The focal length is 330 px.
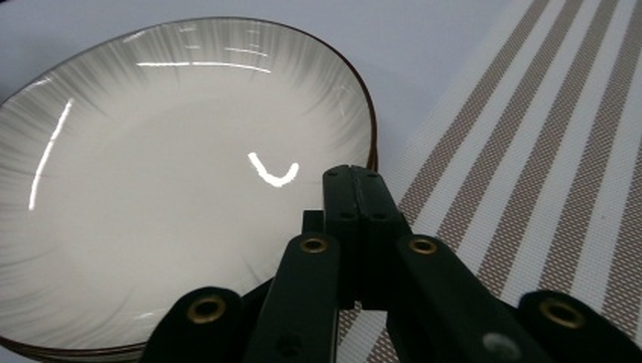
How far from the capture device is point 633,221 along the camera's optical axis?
149 mm

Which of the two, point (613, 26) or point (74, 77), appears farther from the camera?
point (613, 26)

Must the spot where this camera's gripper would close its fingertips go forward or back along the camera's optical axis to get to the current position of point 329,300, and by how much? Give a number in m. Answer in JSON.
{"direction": "back", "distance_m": 0.056}

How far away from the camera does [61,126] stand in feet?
0.589

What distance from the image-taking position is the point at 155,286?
0.131 metres

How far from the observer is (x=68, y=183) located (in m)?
0.172

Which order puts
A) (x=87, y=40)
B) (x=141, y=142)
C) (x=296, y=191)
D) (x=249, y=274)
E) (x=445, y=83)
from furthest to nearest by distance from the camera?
1. (x=87, y=40)
2. (x=445, y=83)
3. (x=141, y=142)
4. (x=296, y=191)
5. (x=249, y=274)

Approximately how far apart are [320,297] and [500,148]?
6.42 inches

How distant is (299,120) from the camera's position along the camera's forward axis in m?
0.185

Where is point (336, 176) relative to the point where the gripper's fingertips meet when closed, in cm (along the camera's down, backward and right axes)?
(-0.8, 0.7, -0.4)

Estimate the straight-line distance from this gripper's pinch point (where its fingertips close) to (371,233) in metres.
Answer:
0.037

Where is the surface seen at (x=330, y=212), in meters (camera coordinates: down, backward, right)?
(0.008, -0.082, 0.003)

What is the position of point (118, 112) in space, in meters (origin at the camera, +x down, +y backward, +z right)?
(-0.041, -0.194, -0.119)

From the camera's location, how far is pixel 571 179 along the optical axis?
0.541ft

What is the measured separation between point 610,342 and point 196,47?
0.709ft

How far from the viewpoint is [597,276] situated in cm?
13.6

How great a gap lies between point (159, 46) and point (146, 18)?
153 millimetres

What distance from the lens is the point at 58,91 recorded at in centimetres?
17.6

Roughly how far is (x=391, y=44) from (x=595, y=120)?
140 mm

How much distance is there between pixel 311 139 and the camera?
17.8 cm

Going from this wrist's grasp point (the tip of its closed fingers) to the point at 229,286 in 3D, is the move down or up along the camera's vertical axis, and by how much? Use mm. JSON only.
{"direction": "down", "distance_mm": 36}

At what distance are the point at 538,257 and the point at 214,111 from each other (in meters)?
0.184

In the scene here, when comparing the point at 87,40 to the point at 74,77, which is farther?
the point at 87,40

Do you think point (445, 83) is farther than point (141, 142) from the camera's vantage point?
Yes

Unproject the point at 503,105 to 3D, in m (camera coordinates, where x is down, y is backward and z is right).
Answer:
(-0.047, -0.201, 0.112)

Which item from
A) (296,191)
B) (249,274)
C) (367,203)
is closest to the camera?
(367,203)
